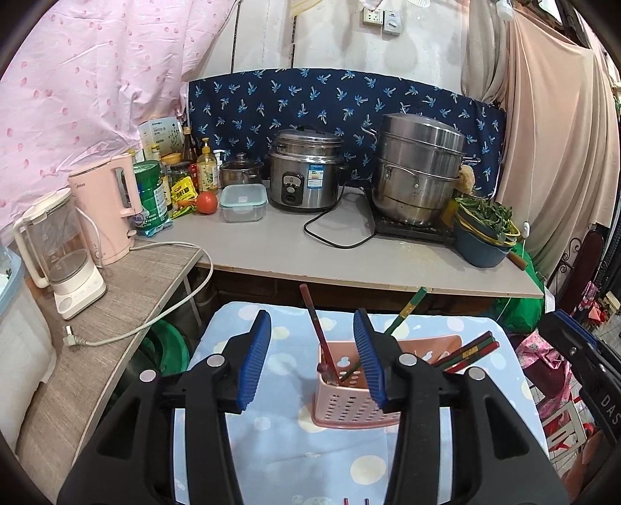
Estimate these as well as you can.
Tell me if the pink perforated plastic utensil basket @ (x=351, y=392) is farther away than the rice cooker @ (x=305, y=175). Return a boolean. false
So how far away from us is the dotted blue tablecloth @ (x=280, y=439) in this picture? The depth is 26 centimetres.
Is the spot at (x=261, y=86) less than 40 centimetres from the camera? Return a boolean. false
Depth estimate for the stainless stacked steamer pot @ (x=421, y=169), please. 58 centimetres, roughly.
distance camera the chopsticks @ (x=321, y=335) Estimated at 25 centimetres.
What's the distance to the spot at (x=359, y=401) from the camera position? Maybe 22 centimetres.
